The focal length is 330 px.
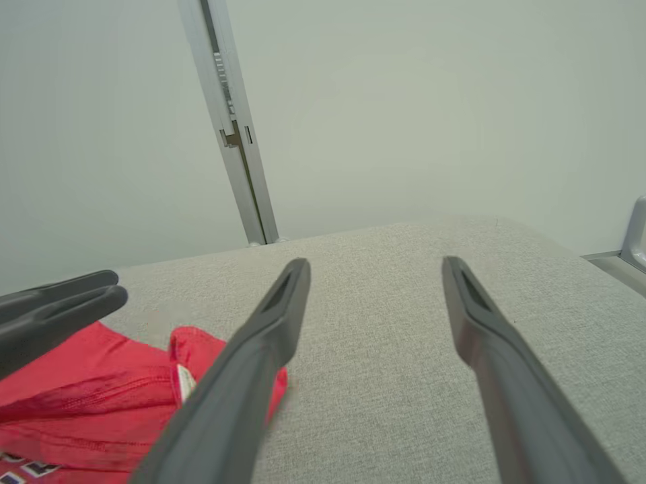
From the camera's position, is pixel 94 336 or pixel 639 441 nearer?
pixel 639 441

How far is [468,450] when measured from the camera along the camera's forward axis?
7.82 inches

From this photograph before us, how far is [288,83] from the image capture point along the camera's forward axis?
2.200 ft

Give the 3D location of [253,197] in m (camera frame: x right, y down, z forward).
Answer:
(-0.156, -0.101, 0.788)

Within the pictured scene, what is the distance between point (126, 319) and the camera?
375 mm

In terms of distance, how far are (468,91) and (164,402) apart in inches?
29.74

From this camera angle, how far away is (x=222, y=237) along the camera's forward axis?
0.813m

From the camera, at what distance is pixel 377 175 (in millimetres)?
762

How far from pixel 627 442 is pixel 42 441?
0.383 m

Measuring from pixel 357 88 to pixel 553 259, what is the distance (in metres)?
0.502

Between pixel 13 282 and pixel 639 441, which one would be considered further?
pixel 13 282

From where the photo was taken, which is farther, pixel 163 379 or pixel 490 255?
pixel 490 255

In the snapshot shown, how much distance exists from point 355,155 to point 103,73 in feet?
1.643

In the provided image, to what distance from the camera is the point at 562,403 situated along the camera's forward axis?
2.24 inches

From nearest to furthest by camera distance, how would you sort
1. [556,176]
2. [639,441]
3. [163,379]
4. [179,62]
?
[639,441], [163,379], [179,62], [556,176]

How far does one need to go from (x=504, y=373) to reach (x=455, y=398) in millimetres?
193

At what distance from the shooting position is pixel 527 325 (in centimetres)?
27.7

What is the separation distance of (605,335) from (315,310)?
259 mm

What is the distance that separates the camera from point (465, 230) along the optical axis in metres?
0.459

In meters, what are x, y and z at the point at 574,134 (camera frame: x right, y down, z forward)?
(0.593, -0.255, 0.713)

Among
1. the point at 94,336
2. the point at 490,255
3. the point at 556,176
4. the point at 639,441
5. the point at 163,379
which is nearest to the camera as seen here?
the point at 639,441

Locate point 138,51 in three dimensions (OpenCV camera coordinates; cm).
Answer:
(-33.6, -35.0, 63.9)

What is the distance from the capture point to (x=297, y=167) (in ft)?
2.445
